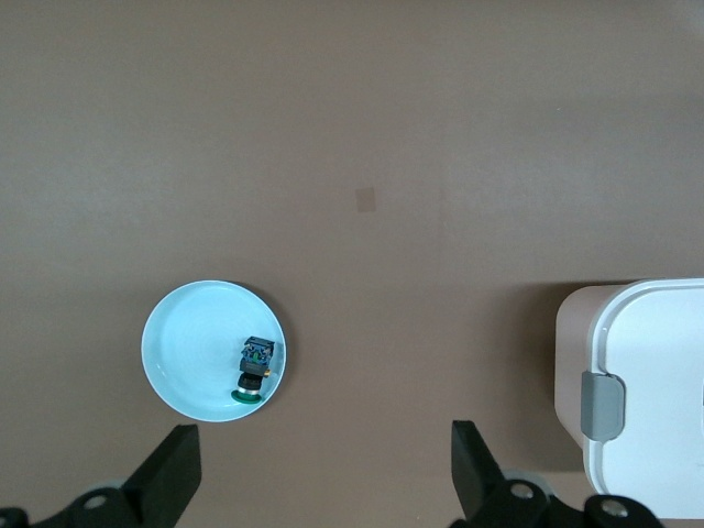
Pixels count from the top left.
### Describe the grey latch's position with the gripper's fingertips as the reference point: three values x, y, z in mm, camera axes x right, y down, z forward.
(243, 67, 234)

